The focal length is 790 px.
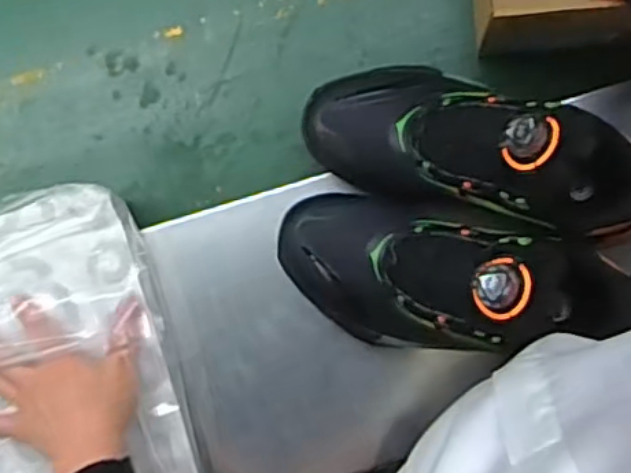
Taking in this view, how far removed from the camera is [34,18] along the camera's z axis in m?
0.717

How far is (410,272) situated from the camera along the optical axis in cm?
55.1

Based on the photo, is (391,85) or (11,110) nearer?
(391,85)

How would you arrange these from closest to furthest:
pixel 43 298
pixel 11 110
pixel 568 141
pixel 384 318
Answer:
pixel 568 141
pixel 384 318
pixel 43 298
pixel 11 110

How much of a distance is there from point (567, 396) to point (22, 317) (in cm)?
45.0

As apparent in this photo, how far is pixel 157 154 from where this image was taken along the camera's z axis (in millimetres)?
693

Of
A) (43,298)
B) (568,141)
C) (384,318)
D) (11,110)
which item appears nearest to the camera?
(568,141)

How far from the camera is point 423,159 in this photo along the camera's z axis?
553mm

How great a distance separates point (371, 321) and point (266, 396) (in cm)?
12.7

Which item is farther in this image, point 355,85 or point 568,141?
point 355,85

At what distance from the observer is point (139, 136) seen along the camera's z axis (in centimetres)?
69.5

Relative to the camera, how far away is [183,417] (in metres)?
0.620

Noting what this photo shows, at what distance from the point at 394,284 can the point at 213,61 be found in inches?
10.59

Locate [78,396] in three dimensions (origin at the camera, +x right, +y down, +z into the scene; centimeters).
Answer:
(-17.3, 11.8, 60.8)

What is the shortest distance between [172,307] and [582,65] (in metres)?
0.406

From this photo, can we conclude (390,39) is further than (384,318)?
Yes

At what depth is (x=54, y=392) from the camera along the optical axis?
0.613m

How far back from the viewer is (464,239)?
1.768 feet

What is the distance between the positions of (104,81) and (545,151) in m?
0.395

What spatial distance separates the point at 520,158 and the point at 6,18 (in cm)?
48.0

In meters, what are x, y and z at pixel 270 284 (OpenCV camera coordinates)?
(-0.035, 0.038, 0.639)

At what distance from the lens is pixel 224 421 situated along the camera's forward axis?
2.167ft

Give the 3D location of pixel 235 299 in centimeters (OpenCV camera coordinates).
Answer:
(-6.3, 5.0, 64.2)
